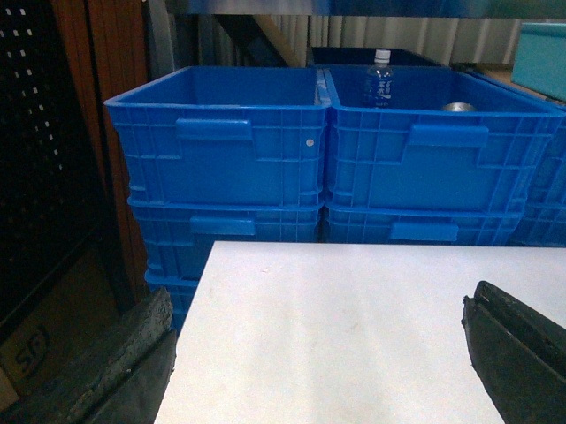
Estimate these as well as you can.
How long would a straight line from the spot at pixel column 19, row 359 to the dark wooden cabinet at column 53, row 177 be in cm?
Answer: 40.4cm.
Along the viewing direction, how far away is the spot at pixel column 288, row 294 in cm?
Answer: 46.9cm.
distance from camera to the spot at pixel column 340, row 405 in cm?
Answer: 33.4cm.
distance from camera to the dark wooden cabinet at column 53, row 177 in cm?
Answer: 82.4cm.
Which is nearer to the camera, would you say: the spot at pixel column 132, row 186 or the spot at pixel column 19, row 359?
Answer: The spot at pixel column 132, row 186.
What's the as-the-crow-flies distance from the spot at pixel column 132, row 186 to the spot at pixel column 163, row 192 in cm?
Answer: 4.9cm.
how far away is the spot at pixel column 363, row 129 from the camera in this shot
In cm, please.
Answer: 49.2cm.
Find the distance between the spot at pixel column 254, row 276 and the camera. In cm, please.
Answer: 49.8cm.
